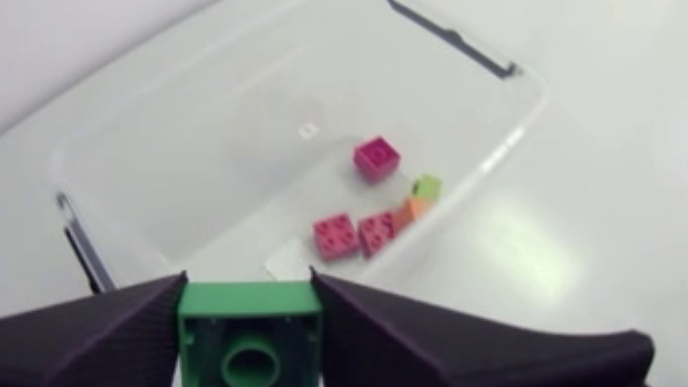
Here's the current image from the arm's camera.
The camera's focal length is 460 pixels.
Q1. How much extra distance from the camera does the spot at [77, 125] have compared with the spot at [337, 331]?
A1. 37.8 centimetres

Q2. How much extra distance from the camera does the spot at [95, 71] have compared with the spot at [241, 198]?
A2. 11.4 centimetres

Q3. How much extra distance from the camera does the spot at [580, 291] have compared with the spot at [142, 121]?
A3. 11.9 centimetres

Q4. distance from camera to the spot at [354, 222]?
A4. 41.3 centimetres

Q5. How far apart, point to point, are the spot at [354, 222] and the spot at [142, 121]?
A5. 21.3 centimetres

Q6. In the actual world, the spot at [241, 198] is how far from the spot at [337, 331]?
A6. 33.1 centimetres

Q7. How far apart, point to point, are the spot at [77, 125] and the spot at [580, 291]?
A7. 56.6 centimetres

